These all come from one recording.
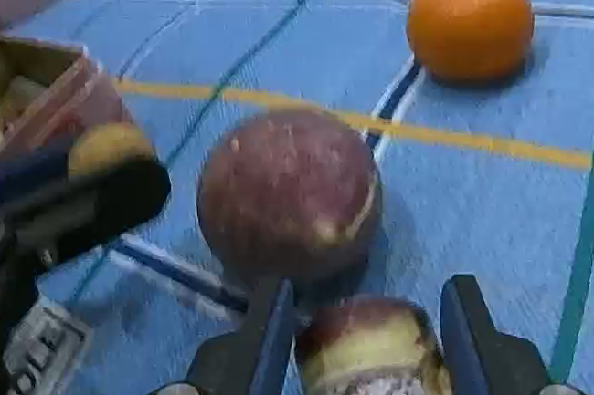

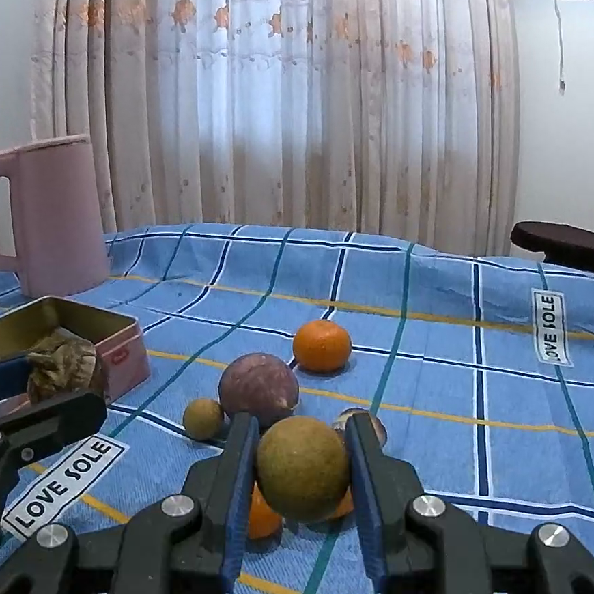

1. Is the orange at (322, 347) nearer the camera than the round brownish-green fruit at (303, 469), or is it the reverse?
The round brownish-green fruit
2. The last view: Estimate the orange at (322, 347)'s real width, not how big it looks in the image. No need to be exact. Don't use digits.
Five centimetres
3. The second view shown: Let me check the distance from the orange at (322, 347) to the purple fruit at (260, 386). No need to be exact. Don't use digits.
Nine centimetres
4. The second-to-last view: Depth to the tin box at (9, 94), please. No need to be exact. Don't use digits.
Twenty-nine centimetres
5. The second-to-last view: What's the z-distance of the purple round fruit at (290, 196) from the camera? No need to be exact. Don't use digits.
Thirteen centimetres
